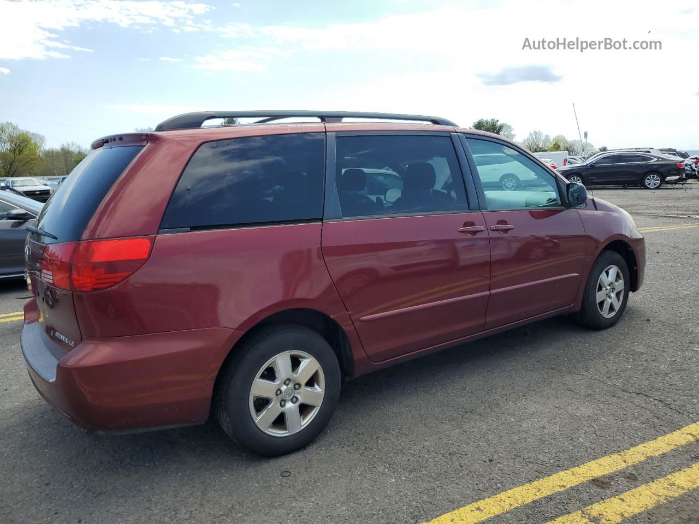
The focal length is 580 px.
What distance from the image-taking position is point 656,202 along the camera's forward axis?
59.2 feet

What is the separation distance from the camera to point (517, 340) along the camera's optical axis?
4750 millimetres

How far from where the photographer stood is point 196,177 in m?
2.82

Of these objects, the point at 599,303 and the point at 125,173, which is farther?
the point at 599,303

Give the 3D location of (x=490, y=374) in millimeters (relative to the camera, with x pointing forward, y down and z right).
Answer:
(4059, 787, 990)

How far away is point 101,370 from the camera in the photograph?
2.55 m

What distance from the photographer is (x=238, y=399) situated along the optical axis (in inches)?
111

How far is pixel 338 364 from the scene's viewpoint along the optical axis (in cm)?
321

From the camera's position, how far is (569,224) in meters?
4.46

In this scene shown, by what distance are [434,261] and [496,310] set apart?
0.74 meters

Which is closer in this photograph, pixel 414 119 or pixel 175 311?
pixel 175 311

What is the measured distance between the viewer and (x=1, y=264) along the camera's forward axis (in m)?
7.14

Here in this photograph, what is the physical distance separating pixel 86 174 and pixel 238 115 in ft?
2.79

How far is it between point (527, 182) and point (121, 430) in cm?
328

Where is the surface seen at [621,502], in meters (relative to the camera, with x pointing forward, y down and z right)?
(2.55, 1.06, 1.20)

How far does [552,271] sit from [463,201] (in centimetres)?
102

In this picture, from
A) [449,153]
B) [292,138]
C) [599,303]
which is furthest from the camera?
[599,303]

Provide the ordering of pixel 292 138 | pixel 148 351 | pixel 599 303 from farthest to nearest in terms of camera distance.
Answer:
1. pixel 599 303
2. pixel 292 138
3. pixel 148 351

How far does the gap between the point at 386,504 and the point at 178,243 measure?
1.51 meters

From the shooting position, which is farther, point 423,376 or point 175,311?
point 423,376

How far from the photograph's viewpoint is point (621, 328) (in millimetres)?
4953

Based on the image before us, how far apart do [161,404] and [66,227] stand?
37.2 inches

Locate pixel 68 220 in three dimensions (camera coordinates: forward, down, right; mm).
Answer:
(2752, -199, -1337)
